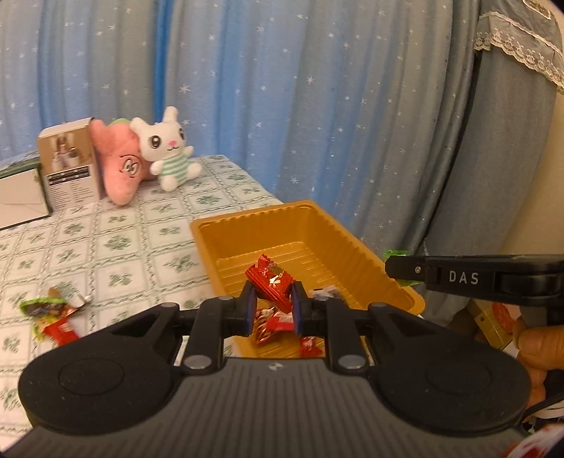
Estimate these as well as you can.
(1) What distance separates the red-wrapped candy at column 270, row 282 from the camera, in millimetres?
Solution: 139
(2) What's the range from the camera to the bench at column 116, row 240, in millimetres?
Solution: 408
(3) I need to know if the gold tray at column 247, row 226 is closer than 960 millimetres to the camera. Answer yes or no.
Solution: Yes.
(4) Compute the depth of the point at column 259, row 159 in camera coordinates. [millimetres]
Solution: 922
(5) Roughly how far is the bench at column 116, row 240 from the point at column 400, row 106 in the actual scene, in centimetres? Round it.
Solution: 107
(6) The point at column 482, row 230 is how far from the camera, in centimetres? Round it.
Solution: 84
